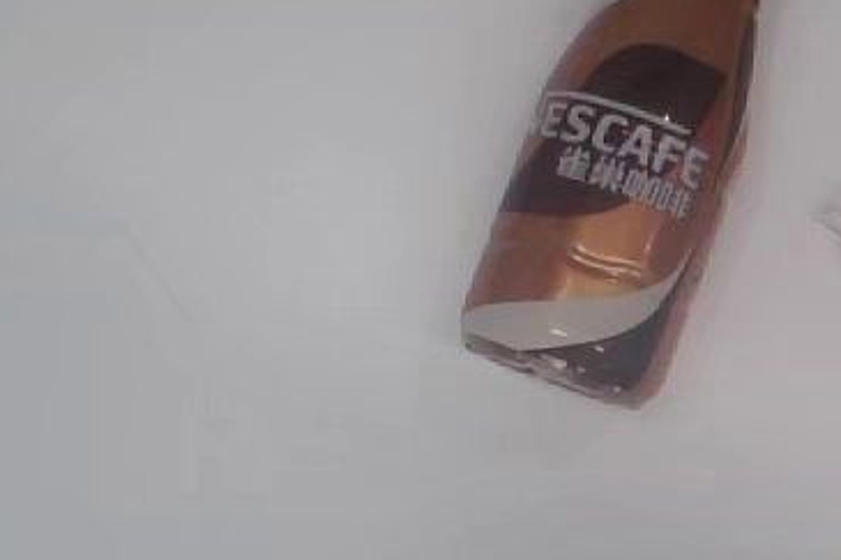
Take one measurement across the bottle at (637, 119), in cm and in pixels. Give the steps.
Physical span ≈ 5.3 cm
Endpoints: (547, 87), (738, 155)
Span in the image = sqrt((738 - 547)^2 + (155 - 87)^2) = 203 px
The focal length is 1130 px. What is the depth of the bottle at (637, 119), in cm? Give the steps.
Depth = focal length * physical span / span in the image = 1130 * 5.3 / 203 = 29.5 cm
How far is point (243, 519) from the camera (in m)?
0.349
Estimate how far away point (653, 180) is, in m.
0.284
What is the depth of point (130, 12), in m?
0.348
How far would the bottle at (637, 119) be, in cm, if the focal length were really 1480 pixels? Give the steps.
Depth = focal length * physical span / span in the image = 1480 * 5.3 / 203 = 38.6 cm
